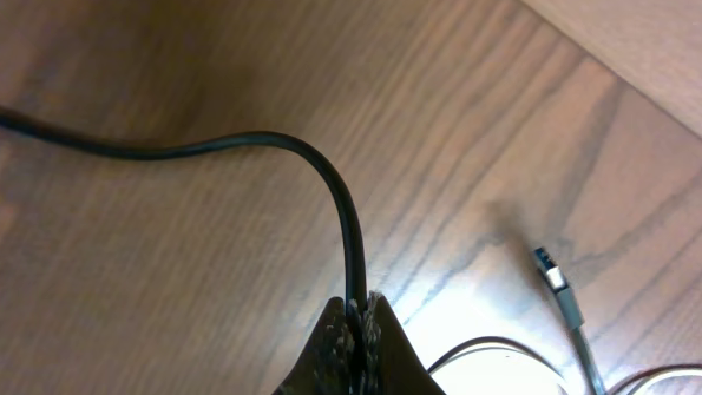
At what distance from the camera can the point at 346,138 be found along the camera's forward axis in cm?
15.8

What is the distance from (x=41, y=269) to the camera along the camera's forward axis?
0.503 feet

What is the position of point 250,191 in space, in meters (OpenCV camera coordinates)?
(-0.041, -0.002, 0.157)

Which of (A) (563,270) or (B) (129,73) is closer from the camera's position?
(B) (129,73)

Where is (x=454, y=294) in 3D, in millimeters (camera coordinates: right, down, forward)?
(47, 44, 173)

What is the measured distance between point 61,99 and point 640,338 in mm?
279

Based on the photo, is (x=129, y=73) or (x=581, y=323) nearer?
(x=129, y=73)

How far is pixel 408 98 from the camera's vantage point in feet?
0.520

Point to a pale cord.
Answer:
(553, 276)

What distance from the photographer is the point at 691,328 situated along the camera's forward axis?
19.0 cm

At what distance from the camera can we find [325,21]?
151mm

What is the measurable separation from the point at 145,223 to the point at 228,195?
0.035 meters

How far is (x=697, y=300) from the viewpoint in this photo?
0.617 feet

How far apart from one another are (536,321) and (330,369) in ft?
0.499

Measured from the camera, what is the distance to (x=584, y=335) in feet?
0.602

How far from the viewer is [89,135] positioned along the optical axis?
148 mm

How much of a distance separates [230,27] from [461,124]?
0.331ft
